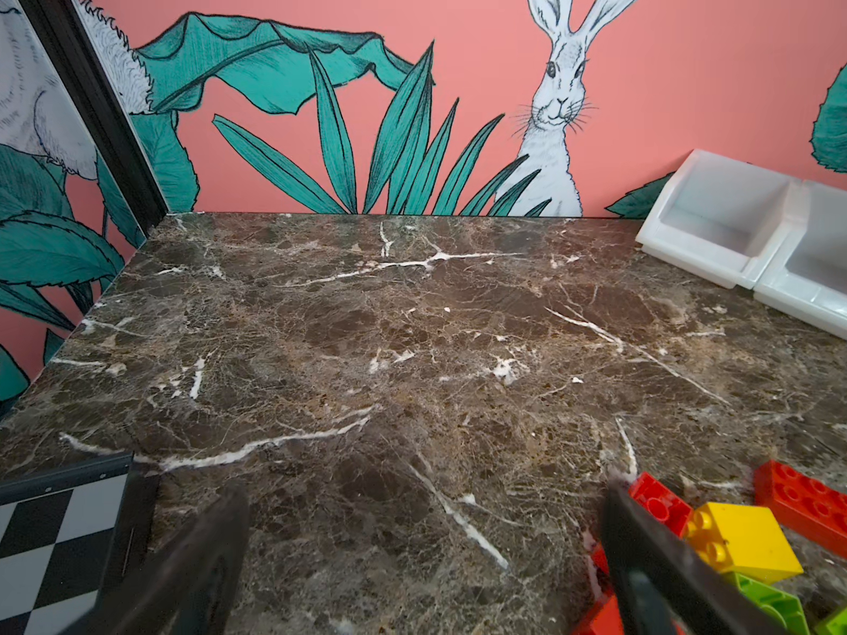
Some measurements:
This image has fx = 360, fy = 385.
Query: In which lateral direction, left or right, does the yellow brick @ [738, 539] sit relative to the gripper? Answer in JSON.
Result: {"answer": "right"}
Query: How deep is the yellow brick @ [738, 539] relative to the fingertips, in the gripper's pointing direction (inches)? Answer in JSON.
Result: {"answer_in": 2.7}
